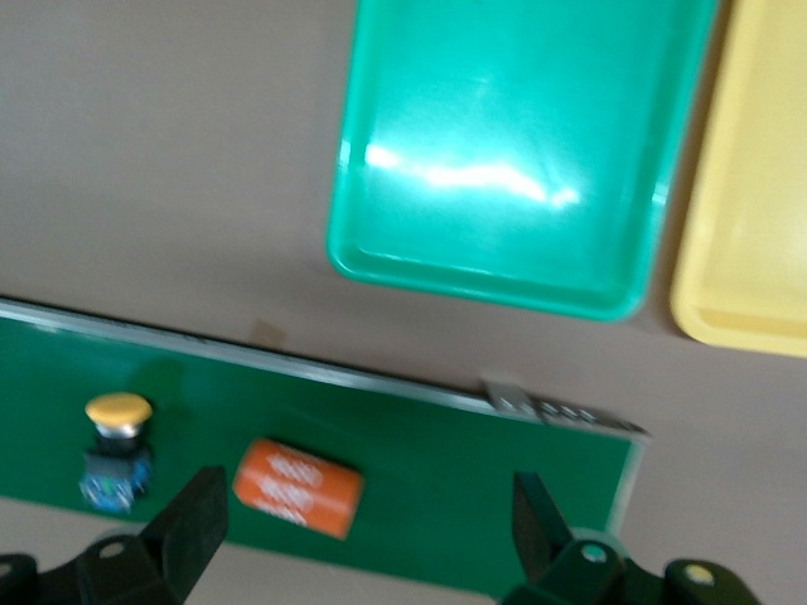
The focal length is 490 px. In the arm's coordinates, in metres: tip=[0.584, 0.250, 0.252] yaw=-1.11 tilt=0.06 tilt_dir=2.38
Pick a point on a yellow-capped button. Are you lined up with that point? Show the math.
Yellow-capped button: at (116, 410)
Spot straight below the gripper: (406, 334)
Gap right in the image ≈ -0.208 m
Gap up in the image ≈ -0.039 m
Image right, in the arm's axes = (cos(yaw), sin(yaw)) = (cos(-1.11), sin(-1.11)) = (0.445, -0.896)
Image up, in the arm's axes = (-sin(yaw), cos(yaw)) = (0.896, 0.445)
Move = gap right × image right + gap up × image up = -0.208 × (0.445, -0.896) + (-0.039) × (0.896, 0.445) = (-0.128, 0.169) m
Target = tip + move = (0.584, 0.250) + (-0.128, 0.169) = (0.456, 0.419) m
Distance to move = √((-0.128)² + 0.169²) = 0.212 m
Lined up (within 0.02 m)? 0.212 ≥ 0.02, so no
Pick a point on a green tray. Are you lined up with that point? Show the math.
Green tray: at (513, 129)
Spot straight below the gripper: (406, 334)
Gap right in the image ≈ 0.088 m
Gap up in the image ≈ 0.166 m
Image right, in the arm's axes = (cos(yaw), sin(yaw)) = (cos(-1.11), sin(-1.11)) = (0.445, -0.896)
Image up, in the arm's axes = (-sin(yaw), cos(yaw)) = (0.896, 0.445)
Move = gap right × image right + gap up × image up = 0.088 × (0.445, -0.896) + 0.166 × (0.896, 0.445) = (0.188, -0.005) m
Target = tip + move = (0.584, 0.250) + (0.188, -0.005) = (0.772, 0.245) m
Distance to move = √(0.188² + (-0.005)²) = 0.188 m
Lined up (within 0.02 m)? 0.188 ≥ 0.02, so no
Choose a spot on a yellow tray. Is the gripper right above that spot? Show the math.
Yellow tray: at (740, 277)
Spot straight below the gripper: (406, 334)
Gap right in the image ≈ 0.277 m
Gap up in the image ≈ 0.045 m
Image right, in the arm's axes = (cos(yaw), sin(yaw)) = (cos(-1.11), sin(-1.11)) = (0.445, -0.896)
Image up, in the arm's axes = (-sin(yaw), cos(yaw)) = (0.896, 0.445)
Move = gap right × image right + gap up × image up = 0.277 × (0.445, -0.896) + 0.045 × (0.896, 0.445) = (0.164, -0.228) m
Target = tip + move = (0.584, 0.250) + (0.164, -0.228) = (0.748, 0.022) m
Distance to move = √(0.164² + (-0.228)²) = 0.281 m
Lined up (within 0.02 m)? 0.281 ≥ 0.02, so no
